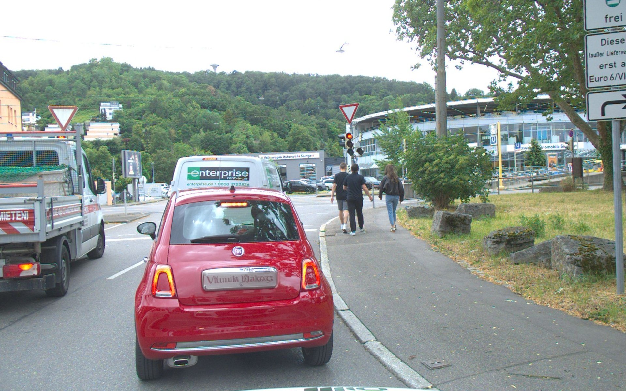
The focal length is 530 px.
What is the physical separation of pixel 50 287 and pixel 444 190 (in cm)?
1403

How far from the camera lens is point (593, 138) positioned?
24359 mm

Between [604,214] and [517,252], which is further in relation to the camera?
[604,214]

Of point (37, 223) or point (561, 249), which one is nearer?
point (37, 223)

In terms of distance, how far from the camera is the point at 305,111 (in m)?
37.0

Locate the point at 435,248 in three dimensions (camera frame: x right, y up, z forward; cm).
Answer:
(227, -104, 1019)

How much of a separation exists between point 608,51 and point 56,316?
7.07 meters

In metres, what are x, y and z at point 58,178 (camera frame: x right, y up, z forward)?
(-3.94, 0.20, 7.98)

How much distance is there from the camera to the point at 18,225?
20.0 ft

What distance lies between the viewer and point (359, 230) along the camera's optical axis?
13869mm

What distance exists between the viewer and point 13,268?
6.21 m

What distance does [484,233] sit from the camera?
411 inches

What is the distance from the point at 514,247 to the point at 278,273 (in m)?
5.80

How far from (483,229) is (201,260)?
31.1 feet

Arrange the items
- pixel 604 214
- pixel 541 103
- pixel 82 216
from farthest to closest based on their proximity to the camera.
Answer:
pixel 604 214 > pixel 82 216 > pixel 541 103

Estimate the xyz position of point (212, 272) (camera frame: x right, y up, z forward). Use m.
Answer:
(-0.81, -0.58, 4.03)

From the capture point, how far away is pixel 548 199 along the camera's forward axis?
21372 millimetres

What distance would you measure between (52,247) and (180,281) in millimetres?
3892

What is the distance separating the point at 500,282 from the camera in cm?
730

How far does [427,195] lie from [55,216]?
14.0m

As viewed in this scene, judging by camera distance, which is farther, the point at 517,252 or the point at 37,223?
the point at 517,252

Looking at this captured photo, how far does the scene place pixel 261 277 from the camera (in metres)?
4.06

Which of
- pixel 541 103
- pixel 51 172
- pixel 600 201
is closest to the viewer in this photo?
pixel 541 103
